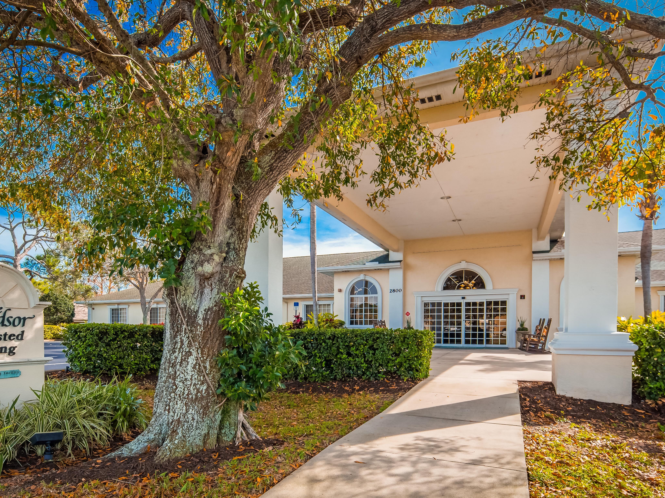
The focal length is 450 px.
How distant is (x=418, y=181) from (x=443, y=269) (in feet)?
29.8

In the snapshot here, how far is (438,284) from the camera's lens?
1831cm

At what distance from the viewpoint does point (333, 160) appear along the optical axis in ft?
19.1

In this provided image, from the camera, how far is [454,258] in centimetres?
1818

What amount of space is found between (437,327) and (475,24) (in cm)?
1517

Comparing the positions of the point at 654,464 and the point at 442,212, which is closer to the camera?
the point at 654,464

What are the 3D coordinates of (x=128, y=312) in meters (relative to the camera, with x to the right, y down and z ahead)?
(-12.62, 3.95, 26.79)

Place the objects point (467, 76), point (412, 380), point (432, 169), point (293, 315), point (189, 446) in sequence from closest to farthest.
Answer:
point (189, 446) → point (467, 76) → point (412, 380) → point (432, 169) → point (293, 315)

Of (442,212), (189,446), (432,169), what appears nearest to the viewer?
(189,446)

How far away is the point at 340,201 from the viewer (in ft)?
33.5

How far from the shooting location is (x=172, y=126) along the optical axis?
4060mm

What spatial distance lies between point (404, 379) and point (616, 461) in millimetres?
4079

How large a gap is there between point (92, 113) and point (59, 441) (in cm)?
307

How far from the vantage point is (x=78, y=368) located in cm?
903

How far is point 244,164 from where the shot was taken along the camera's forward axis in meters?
4.46

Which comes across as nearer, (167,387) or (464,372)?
(167,387)

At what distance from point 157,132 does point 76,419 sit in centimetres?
297

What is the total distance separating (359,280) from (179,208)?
15.5 m

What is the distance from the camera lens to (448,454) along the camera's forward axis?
13.4 ft

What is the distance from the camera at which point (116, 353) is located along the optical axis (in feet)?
28.7

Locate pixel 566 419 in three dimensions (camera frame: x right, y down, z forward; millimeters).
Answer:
(2834, 2078, 5594)

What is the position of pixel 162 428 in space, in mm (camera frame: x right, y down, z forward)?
(-1565, 1646, 4001)

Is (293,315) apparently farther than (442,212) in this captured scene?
Yes
